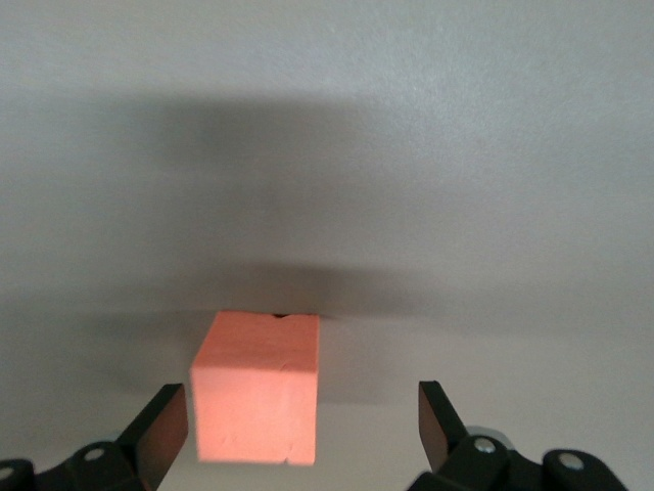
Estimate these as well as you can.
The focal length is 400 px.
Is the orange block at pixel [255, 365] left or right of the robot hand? left
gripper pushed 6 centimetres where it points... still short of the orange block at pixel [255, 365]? no
